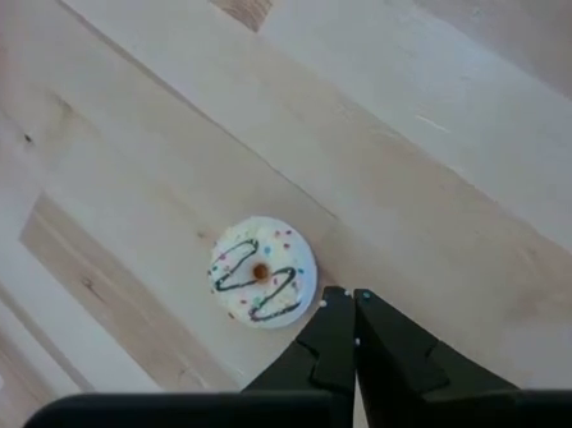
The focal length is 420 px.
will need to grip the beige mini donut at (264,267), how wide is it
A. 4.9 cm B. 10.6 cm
A
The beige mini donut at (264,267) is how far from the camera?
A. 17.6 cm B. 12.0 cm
A
